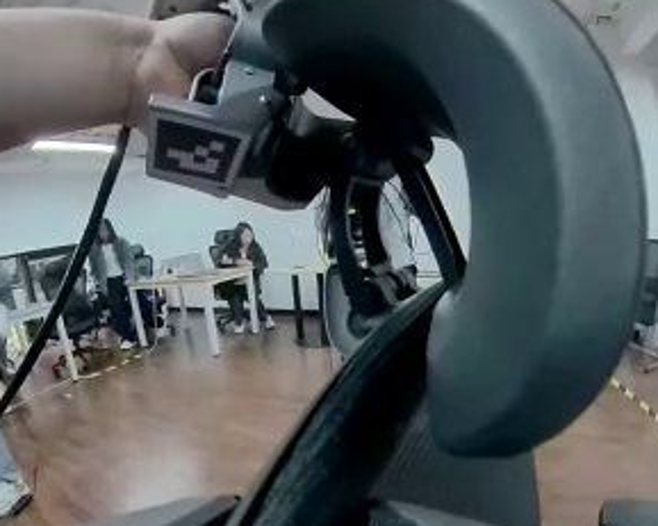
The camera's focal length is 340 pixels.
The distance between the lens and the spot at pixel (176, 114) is 13 centimeters.
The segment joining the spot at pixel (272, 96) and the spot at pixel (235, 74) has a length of 2 centimeters.
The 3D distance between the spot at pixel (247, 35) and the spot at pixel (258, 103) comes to 4 centimeters.
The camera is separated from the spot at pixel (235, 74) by 15 centimeters.
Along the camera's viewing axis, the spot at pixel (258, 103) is 15 centimeters out.
